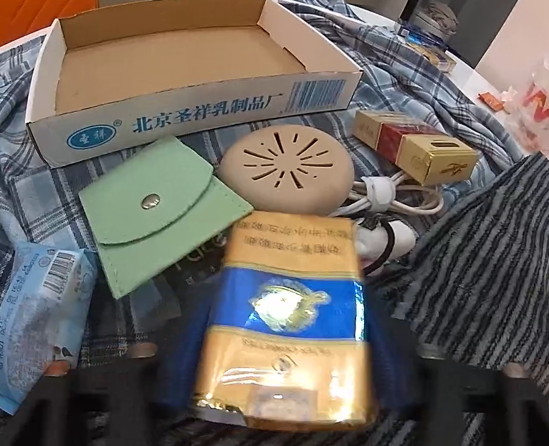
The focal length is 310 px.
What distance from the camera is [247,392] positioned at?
0.248ft

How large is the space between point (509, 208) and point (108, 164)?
0.275 metres

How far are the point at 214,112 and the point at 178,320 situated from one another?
0.142 m

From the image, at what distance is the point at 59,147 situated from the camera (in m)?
0.145

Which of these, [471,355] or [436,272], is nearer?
[471,355]

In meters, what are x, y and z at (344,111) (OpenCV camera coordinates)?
(0.060, -0.095, 0.246)

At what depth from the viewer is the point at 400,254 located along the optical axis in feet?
0.560

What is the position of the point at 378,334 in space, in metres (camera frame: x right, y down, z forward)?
(0.031, 0.034, 0.085)

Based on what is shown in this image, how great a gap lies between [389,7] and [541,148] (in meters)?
1.855

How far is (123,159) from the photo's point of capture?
0.175 meters

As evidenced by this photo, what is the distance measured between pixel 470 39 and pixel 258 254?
11.905ft

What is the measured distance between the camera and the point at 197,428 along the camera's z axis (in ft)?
0.352

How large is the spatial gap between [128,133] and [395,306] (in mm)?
184

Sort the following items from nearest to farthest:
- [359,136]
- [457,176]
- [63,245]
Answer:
[63,245] → [457,176] → [359,136]

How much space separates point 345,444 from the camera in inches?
4.22

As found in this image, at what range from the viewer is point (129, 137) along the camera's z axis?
0.171 metres

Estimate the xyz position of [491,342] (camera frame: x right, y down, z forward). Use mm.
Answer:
(115, 65, 126)

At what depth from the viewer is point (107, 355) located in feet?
0.401

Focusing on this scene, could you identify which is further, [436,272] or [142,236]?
[436,272]

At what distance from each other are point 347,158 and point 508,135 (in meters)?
0.254

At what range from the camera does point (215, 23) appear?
0.288 meters

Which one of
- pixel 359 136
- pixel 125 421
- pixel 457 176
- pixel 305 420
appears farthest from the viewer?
pixel 359 136

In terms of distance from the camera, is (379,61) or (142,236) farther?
(379,61)
